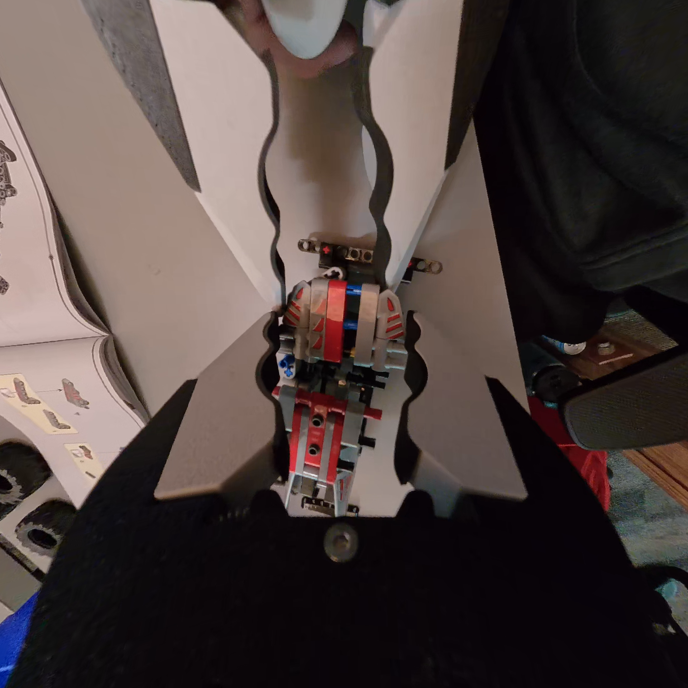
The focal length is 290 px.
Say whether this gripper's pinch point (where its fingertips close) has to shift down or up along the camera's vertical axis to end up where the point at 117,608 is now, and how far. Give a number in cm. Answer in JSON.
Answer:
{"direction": "down", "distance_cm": 5.4}

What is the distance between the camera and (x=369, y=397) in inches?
6.21

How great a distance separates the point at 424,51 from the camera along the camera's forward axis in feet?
0.25

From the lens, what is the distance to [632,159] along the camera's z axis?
6.11 inches

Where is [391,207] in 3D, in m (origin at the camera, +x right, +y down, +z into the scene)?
(0.017, -0.049, 0.104)

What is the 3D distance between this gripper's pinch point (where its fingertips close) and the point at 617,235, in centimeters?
18.5

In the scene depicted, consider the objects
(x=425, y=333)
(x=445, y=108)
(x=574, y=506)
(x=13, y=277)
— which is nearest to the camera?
(x=574, y=506)

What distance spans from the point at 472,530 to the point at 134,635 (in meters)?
0.05

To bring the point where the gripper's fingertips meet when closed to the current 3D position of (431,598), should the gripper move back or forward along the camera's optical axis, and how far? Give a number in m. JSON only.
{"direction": "back", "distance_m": 0.109}

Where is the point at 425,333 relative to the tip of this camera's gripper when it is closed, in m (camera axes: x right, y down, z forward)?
(0.032, 0.010, -0.039)

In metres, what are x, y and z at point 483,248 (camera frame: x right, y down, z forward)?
(0.089, -0.061, 0.184)

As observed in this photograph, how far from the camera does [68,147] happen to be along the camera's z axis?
7.10 inches

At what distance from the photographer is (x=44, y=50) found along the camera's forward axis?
16.3 cm

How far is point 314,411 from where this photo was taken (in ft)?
0.43

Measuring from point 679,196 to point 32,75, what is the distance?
1.197 ft

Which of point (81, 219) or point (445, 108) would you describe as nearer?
point (445, 108)

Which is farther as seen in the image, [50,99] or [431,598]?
[50,99]

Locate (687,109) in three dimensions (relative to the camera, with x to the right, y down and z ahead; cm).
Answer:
(14.7, -10.0, 12.3)

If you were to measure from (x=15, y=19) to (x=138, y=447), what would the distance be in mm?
258

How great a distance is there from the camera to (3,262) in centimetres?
20.0

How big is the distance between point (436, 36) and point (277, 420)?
0.357ft

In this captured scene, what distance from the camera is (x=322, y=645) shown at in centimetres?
3.9

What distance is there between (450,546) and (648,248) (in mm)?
222

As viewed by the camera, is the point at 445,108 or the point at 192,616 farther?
the point at 445,108

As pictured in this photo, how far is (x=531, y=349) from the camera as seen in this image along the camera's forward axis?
774mm

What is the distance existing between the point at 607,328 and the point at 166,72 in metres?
1.07

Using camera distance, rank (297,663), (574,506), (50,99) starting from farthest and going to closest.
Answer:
(50,99) → (574,506) → (297,663)
